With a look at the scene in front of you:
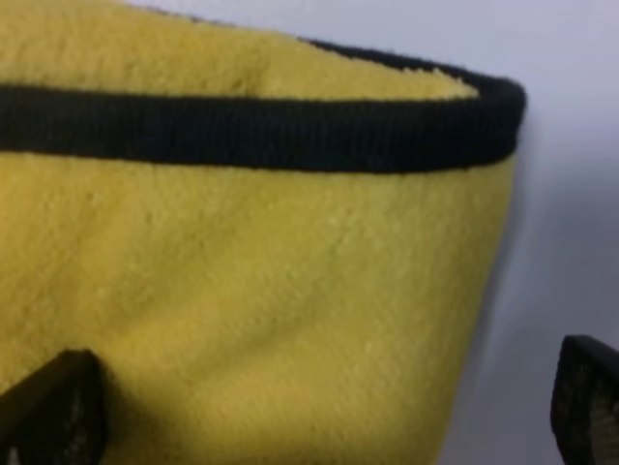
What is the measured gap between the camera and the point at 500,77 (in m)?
0.10

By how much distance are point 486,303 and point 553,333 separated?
15mm

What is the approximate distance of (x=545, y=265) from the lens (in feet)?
0.37

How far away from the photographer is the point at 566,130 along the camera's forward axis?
10.6 cm

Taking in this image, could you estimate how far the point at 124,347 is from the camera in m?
0.11

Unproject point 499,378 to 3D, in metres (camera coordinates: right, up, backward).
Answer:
(0.039, -0.030, -0.124)

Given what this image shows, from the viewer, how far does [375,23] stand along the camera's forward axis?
0.10m

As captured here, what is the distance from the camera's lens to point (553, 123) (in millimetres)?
105

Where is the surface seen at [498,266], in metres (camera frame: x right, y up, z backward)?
(0.036, -0.006, -0.114)

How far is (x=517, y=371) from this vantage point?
123 mm

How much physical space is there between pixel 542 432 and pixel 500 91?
75 mm

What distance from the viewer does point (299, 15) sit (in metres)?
0.10

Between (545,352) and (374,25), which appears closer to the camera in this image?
(374,25)

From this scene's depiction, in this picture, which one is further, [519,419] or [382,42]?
[519,419]
